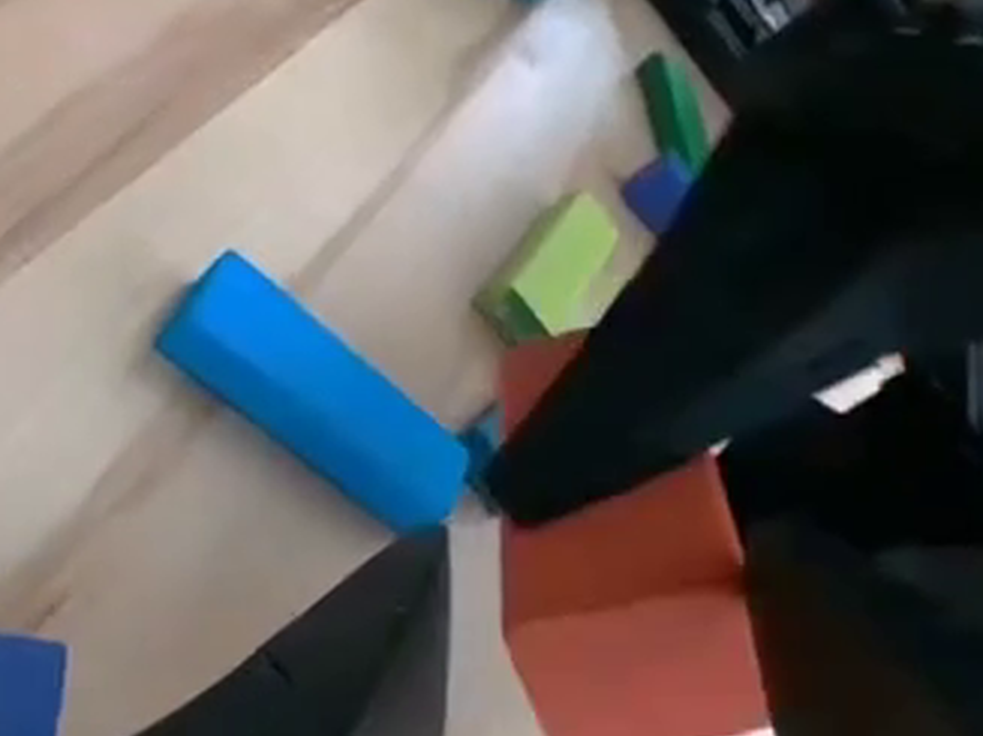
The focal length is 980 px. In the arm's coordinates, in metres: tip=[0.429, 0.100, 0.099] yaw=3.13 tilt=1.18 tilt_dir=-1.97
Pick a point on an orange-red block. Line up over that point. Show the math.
Orange-red block: pixel (623, 608)
Spot straight below the gripper: (528, 588)
Error right in the picture ≈ 0.009 m
Error up in the picture ≈ -0.002 m
Picture right, in the arm's axes = (cos(yaw), sin(yaw)) = (cos(3.13), sin(3.13)) = (-1.000, 0.012)
Picture up, in the arm's axes = (-sin(yaw), cos(yaw)) = (-0.012, -1.000)
Move = error right · picture right + error up · picture up = 0.009 · (-1.000, 0.012) + (-0.002) · (-0.012, -1.000) = (-0.009, 0.002) m
Goal = tip + move = (0.429, 0.100) + (-0.009, 0.002) = (0.420, 0.102) m
Length of the move = √((-0.009)² + 0.002²) = 0.009 m
Lined up to begin with (within 0.02 m)? 0.009 < 0.02, so yes
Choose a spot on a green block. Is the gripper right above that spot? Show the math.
Green block: pixel (530, 298)
Spot straight below the gripper: (528, 588)
Error right in the picture ≈ 0.077 m
Error up in the picture ≈ 0.149 m
Picture right, in the arm's axes = (cos(yaw), sin(yaw)) = (cos(3.13), sin(3.13)) = (-1.000, 0.012)
Picture up, in the arm's axes = (-sin(yaw), cos(yaw)) = (-0.012, -1.000)
Move = error right · picture right + error up · picture up = 0.077 · (-1.000, 0.012) + 0.149 · (-0.012, -1.000) = (-0.079, -0.148) m
Goal = tip + move = (0.429, 0.100) + (-0.079, -0.148) = (0.350, -0.048) m
Length of the move = √((-0.079)² + (-0.148)²) = 0.168 m
Lined up (within 0.02 m)? 0.168 ≥ 0.02, so no
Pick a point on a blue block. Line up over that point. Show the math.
Blue block: pixel (241, 340)
Spot straight below the gripper: (528, 588)
Error right in the picture ≈ -0.008 m
Error up in the picture ≈ 0.083 m
Picture right, in the arm's axes = (cos(yaw), sin(yaw)) = (cos(3.13), sin(3.13)) = (-1.000, 0.012)
Picture up, in the arm's axes = (-sin(yaw), cos(yaw)) = (-0.012, -1.000)
Move = error right · picture right + error up · picture up = -0.008 · (-1.000, 0.012) + 0.083 · (-0.012, -1.000) = (0.007, -0.083) m
Goal = tip + move = (0.429, 0.100) + (0.007, -0.083) = (0.436, 0.017) m
Length of the move = √(0.007² + (-0.083)²) = 0.083 m
Lined up to begin with (within 0.02 m)? 0.083 ≥ 0.02, so no
